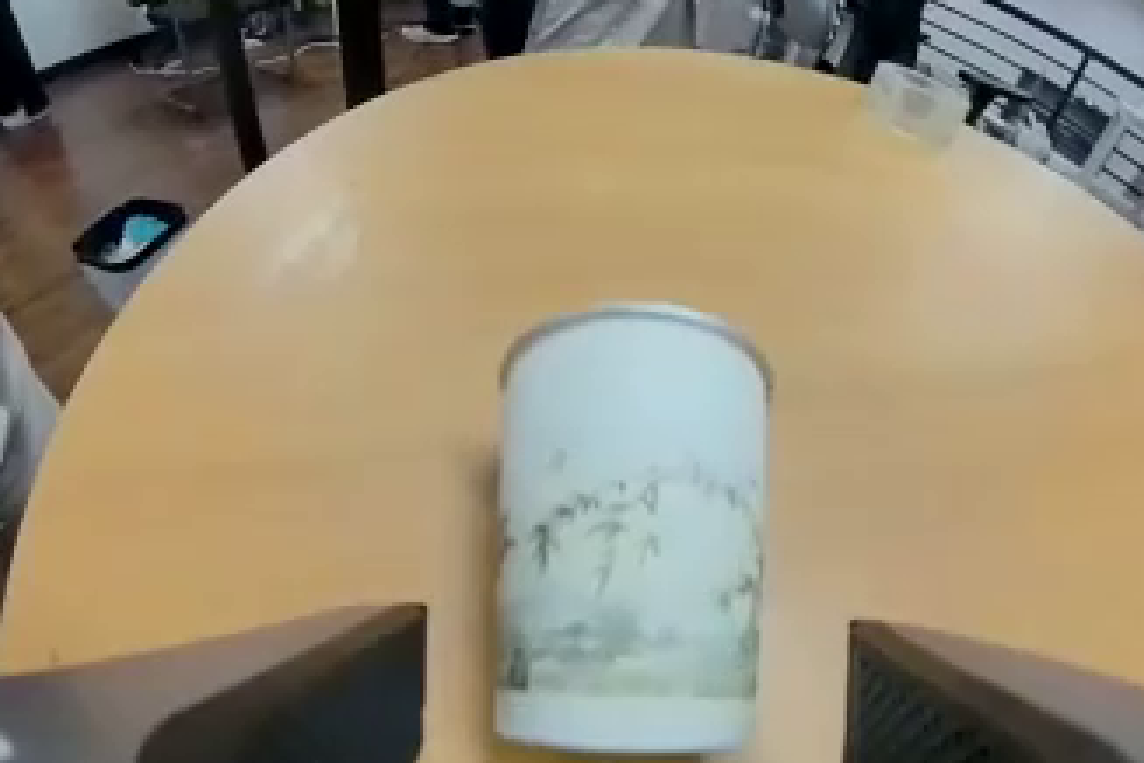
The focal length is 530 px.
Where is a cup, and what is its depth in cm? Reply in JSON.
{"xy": [627, 526], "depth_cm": 10.1}
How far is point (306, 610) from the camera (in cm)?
12.4
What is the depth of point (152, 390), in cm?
15.3
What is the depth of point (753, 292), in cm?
25.3
